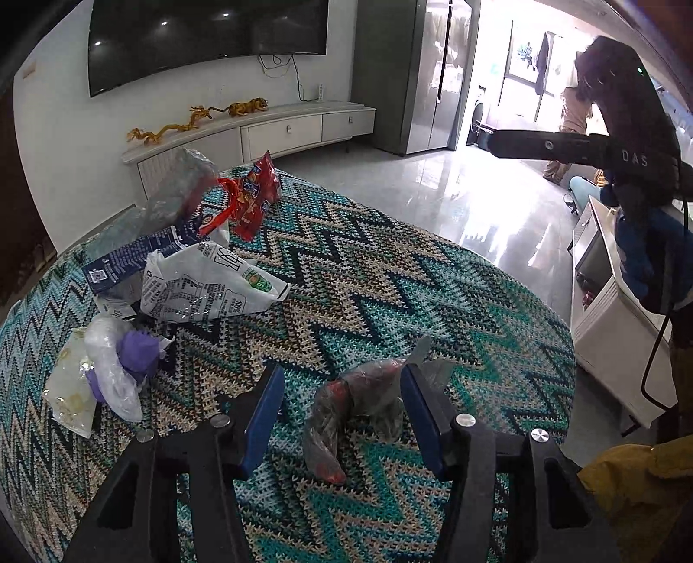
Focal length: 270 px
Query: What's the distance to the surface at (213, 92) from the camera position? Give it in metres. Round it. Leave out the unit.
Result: 1.0
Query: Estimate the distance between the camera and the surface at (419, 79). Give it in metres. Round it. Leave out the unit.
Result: 1.4
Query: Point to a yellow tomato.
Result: not found
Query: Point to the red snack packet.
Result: (255, 194)
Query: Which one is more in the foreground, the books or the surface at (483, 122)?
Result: not visible
